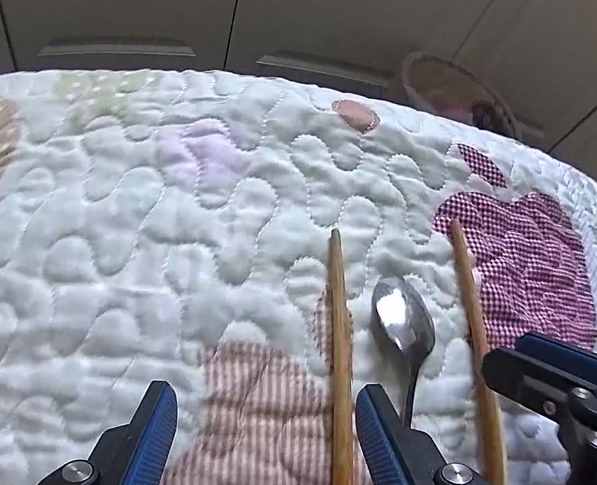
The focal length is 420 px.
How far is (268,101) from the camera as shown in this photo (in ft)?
0.656

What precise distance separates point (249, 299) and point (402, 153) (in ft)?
0.374

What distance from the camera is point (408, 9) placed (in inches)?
27.24

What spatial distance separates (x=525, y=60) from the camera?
2.562ft

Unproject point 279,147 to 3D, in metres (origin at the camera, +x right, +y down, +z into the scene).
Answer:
(-0.008, -0.045, 0.192)

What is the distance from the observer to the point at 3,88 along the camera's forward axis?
0.568 feet

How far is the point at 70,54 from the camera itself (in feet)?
2.322

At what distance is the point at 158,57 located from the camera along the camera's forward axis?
76.4 centimetres

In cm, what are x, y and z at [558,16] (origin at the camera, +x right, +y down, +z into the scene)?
(54.5, -48.7, 65.5)

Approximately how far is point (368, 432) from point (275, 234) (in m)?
0.092

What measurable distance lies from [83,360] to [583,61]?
108.8 centimetres

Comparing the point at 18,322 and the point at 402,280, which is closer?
the point at 18,322

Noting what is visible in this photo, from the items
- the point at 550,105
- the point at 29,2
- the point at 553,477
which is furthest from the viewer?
the point at 550,105

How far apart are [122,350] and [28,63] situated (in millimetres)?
876

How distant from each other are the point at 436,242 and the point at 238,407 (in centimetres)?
12.2

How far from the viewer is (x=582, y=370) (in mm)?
140

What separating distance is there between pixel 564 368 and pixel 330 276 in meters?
0.110

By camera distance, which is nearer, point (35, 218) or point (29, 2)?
point (35, 218)

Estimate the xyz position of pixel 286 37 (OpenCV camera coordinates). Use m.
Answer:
(-0.016, -0.407, 0.758)

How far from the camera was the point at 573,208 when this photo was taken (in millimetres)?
248

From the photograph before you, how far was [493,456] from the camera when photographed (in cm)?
15.3

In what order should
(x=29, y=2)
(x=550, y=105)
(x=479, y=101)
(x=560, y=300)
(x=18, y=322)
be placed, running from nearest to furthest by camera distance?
1. (x=18, y=322)
2. (x=560, y=300)
3. (x=29, y=2)
4. (x=479, y=101)
5. (x=550, y=105)

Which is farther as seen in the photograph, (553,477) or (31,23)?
(31,23)
